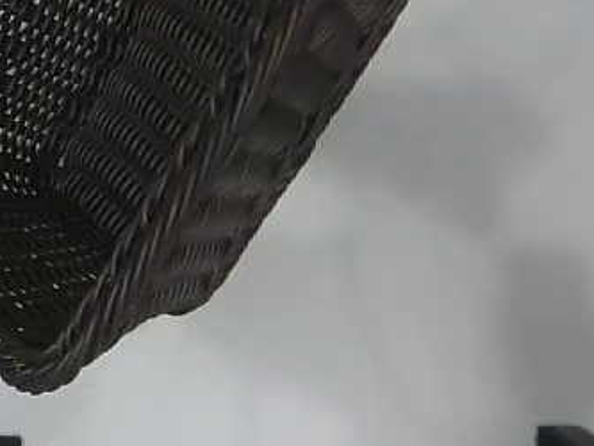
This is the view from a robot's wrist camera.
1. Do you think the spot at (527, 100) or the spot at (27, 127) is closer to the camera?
The spot at (527, 100)
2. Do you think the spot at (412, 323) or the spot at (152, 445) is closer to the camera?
The spot at (412, 323)
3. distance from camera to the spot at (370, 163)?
38.9 centimetres
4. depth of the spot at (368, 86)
40.0 centimetres
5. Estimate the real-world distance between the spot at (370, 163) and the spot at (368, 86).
3.5 centimetres
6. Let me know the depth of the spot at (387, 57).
39.8 centimetres
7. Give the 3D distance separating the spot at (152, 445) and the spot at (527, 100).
22.3 centimetres
